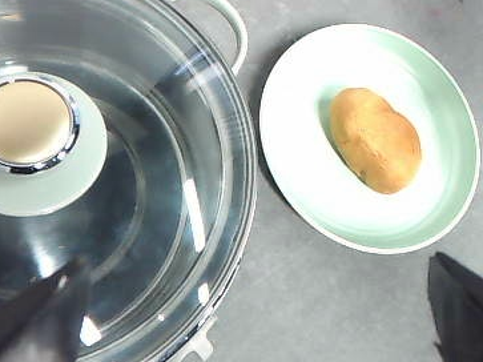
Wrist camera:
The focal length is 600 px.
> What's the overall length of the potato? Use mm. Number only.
94
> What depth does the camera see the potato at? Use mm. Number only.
490
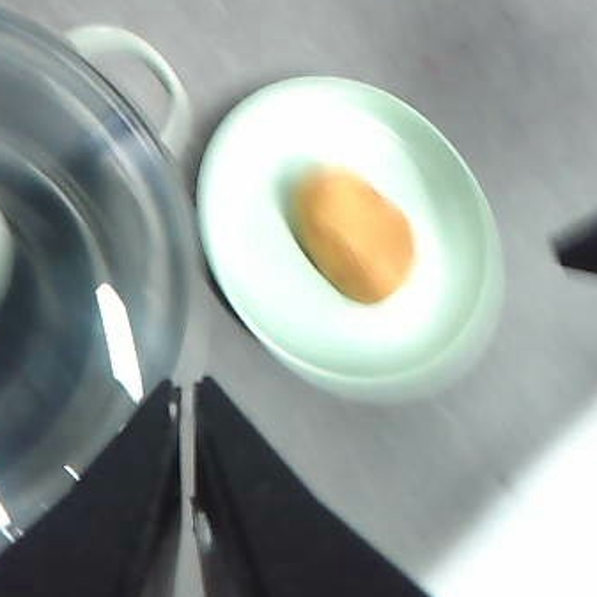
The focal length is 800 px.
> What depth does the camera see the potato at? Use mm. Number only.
494
